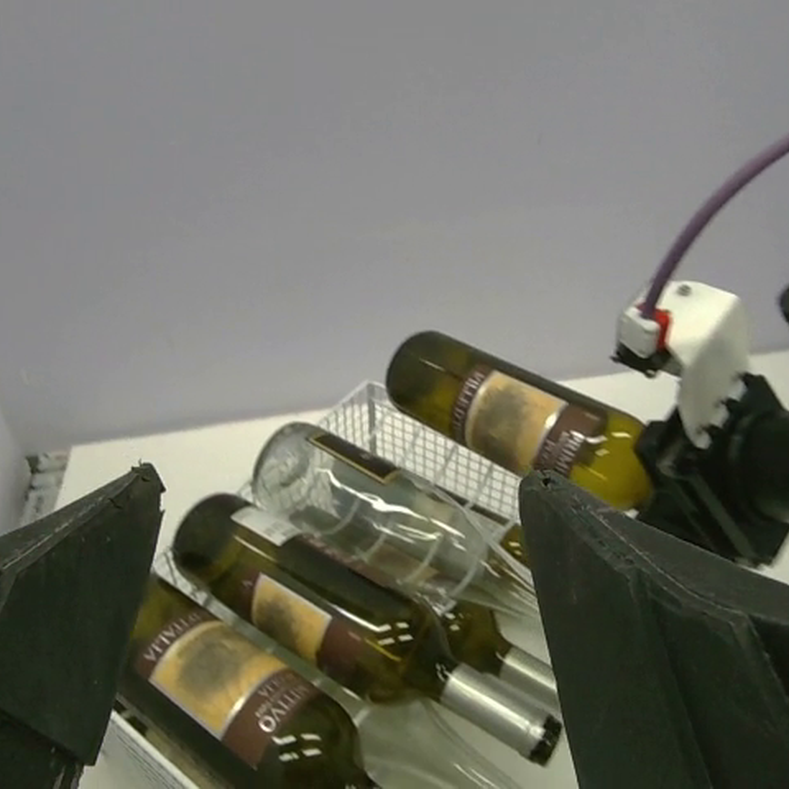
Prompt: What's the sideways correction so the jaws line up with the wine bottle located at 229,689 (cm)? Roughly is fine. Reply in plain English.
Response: For the wine bottle located at 229,689: 7 cm to the left.

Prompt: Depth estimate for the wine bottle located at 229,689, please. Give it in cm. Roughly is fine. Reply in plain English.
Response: Its depth is about 36 cm.

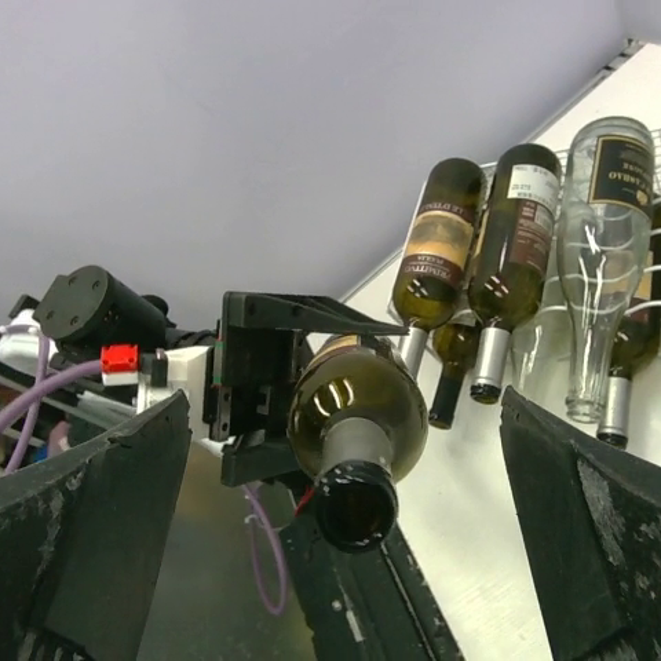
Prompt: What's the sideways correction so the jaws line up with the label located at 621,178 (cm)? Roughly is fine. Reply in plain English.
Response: For the label located at 621,178: 24 cm to the right.

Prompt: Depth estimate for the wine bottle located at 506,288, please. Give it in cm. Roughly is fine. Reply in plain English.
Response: Its depth is about 52 cm.

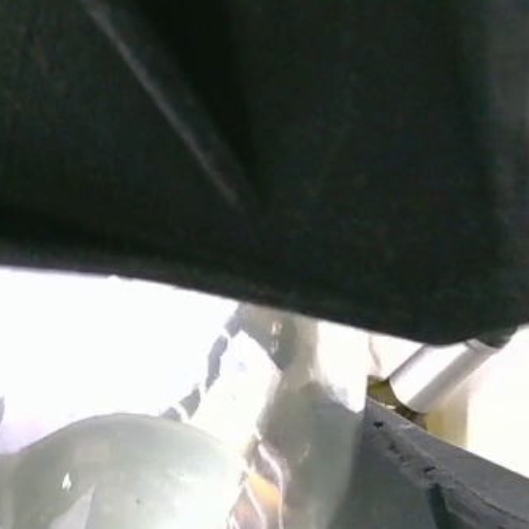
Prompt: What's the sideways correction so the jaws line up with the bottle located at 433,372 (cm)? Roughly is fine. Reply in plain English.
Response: For the bottle located at 433,372: 14 cm to the right.

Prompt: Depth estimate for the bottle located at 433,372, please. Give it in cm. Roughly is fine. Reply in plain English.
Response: Its depth is about 33 cm.

